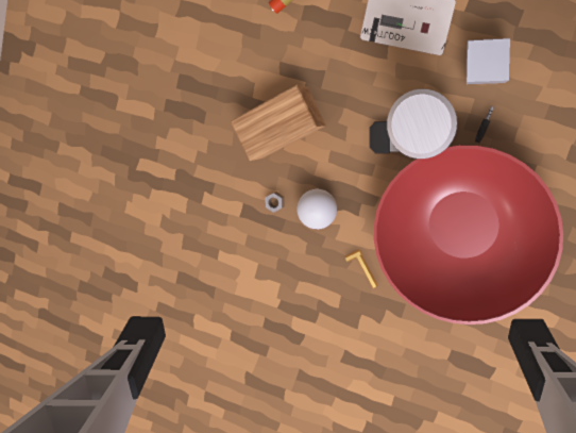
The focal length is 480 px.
you're the gripper. is the hex key less than 20 inches from your fingertips?
(A) Yes
(B) No
(A) Yes

For this image, determine the depth of the ball.
(A) 4.8 inches
(B) 19.5 inches
(C) 9.6 inches
(B) 19.5 inches

to point at the block at (488, 61) how must the gripper move in left right and up down
(A) 5.4 inches to the right and 0.3 inches up
(B) 5.4 inches to the left and 0.3 inches up
(A) 5.4 inches to the right and 0.3 inches up

Is the plug at (484, 127) less than 7 inches from where the fingers end?
(A) No
(B) Yes
(A) No

In the approach direction, what's the distance between the fingertips and the block at (488, 61)?
(A) 13.4 inches
(B) 7.6 inches
(A) 13.4 inches

How far ahead of the fingertips is the can, measured along the gripper's pointing direction?
(A) 18.2 inches
(B) 34.4 inches
(C) 9.6 inches
(C) 9.6 inches

